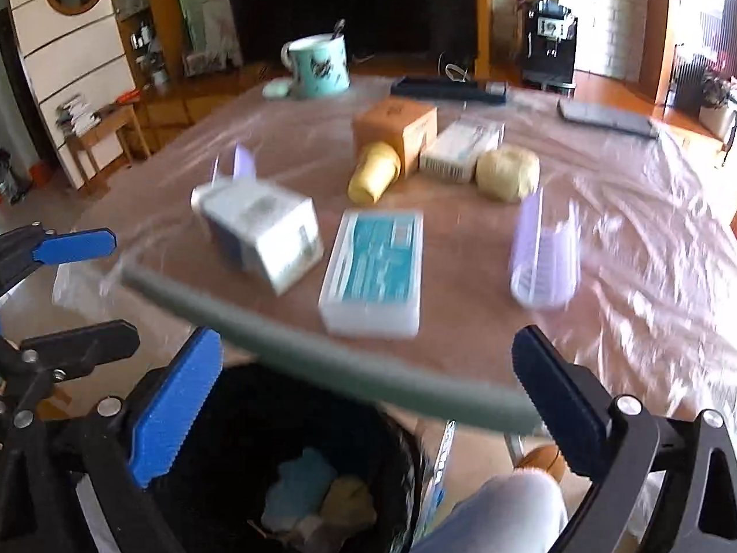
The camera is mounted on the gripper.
Would the teal mug need a longer hook than the yellow cup to pull it in to the camera?
Yes
By the rule that equal-sized things look smaller with distance, which of two equal-sized objects at these positions would seem smallest, the yellow cup or the teal mug?
The teal mug
Using screen coordinates where y increases downward, is the dy needed to move a cursor from the yellow cup to the teal mug positive or negative?
Negative
